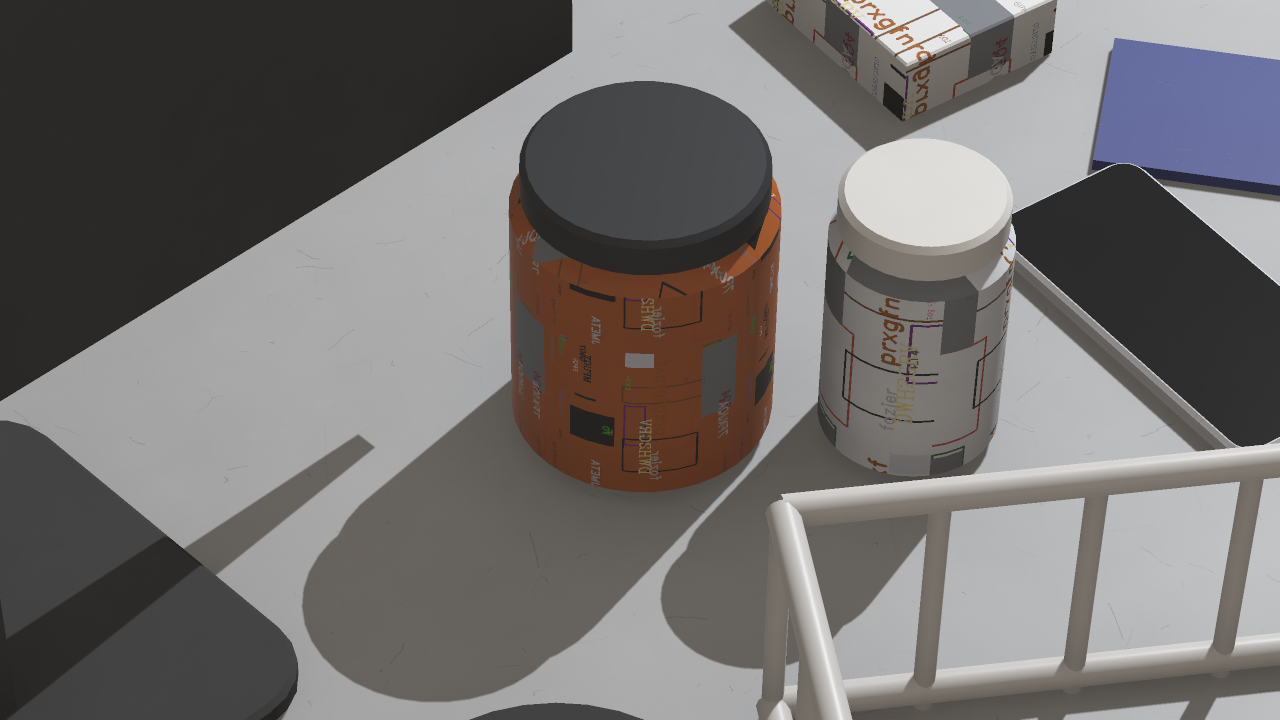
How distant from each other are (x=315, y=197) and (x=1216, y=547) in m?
0.319

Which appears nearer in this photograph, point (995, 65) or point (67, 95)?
point (67, 95)

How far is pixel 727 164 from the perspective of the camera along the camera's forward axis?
125.8 centimetres

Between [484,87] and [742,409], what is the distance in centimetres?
13.6

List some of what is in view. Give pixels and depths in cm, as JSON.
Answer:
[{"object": "jar", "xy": [916, 307], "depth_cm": 125.6}]

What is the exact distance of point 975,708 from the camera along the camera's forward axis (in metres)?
1.245

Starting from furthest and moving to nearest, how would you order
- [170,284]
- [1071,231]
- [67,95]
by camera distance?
[1071,231] → [170,284] → [67,95]

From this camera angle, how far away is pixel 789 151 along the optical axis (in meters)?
1.436

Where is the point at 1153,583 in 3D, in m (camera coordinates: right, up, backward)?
(0.168, -0.073, -1.284)

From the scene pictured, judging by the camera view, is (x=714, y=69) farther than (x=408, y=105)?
Yes

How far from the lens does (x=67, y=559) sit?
1273 millimetres

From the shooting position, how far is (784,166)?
143.0cm

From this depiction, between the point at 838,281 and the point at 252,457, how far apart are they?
0.687 feet

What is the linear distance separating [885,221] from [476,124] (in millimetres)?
242

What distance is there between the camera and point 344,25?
1211 mm

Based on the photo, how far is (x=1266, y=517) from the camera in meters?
1.306

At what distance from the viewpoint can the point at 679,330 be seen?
49.33 inches

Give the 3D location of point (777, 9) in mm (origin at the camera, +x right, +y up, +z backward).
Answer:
(52, 133, -1493)
